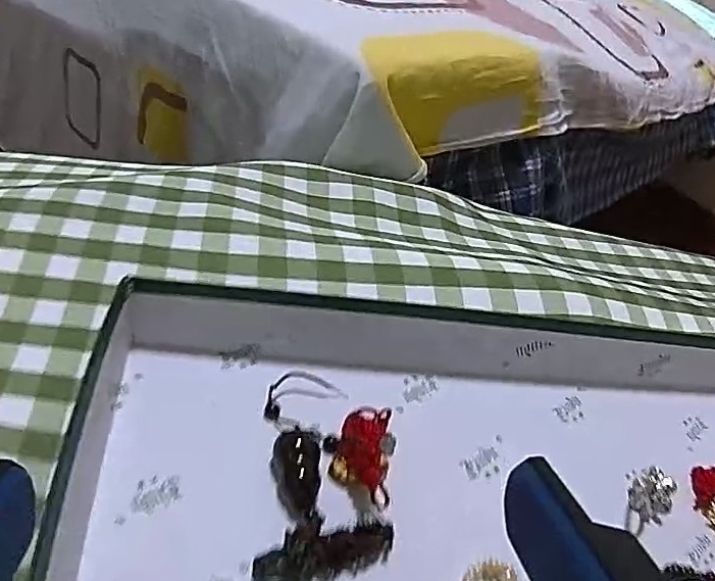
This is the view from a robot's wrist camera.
Judging from the image, how far is the spot at pixel (35,52) from the spot at pixel (357,383) in cm?
Answer: Around 71.3cm
Judging from the image, how far is the spot at pixel (23,247) from the spot at pixel (87,412) in cm?
Answer: Around 13.0cm
Judging from the image, how far is the spot at pixel (682,243) from the spot at pixel (290,370) in cm?
Answer: Around 154.4cm
Which has the lower depth value, the spot at pixel (357,383) or the spot at pixel (329,168)?
Answer: The spot at pixel (357,383)
From where this photo was taken, how far away is the spot at pixel (23,247) in cm?
Answer: Around 27.5cm
